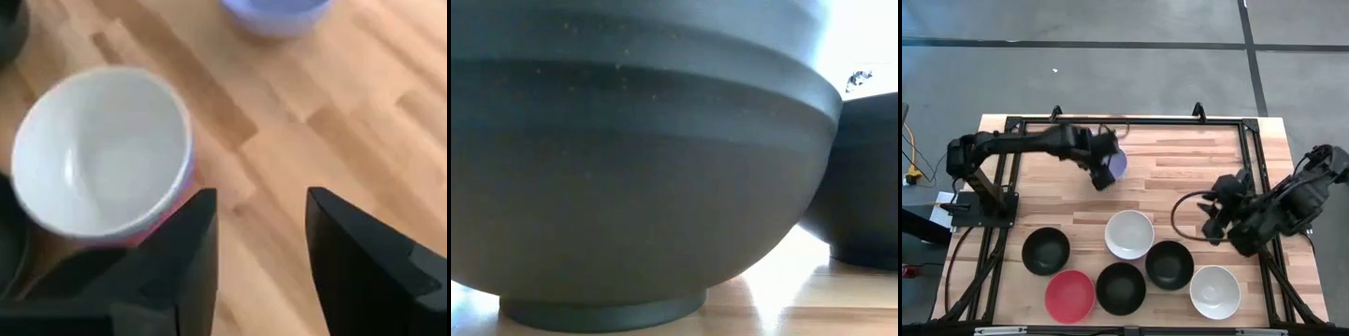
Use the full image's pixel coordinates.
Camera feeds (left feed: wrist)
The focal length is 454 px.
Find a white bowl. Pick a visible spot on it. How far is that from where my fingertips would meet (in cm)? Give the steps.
Where the fingertips would meet: at (267, 207), depth ~ 10.9 cm
White bowl: at (102, 153), depth ~ 45.7 cm
Ahead = object depth - fingertip depth = 45.7 - 10.9 = 34.8 cm
Right of the fingertips ~ -13.4 cm
Down from the fingertips ~ 0.6 cm
Distance = sqrt(ahead**2 + right**2 + down**2) = sqrt(34.8**2 + (-13.4)**2 + 0.6**2) = 37.3 cm
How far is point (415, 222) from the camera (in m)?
0.436
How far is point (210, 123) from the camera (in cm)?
49.7
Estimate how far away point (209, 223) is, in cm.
8.4
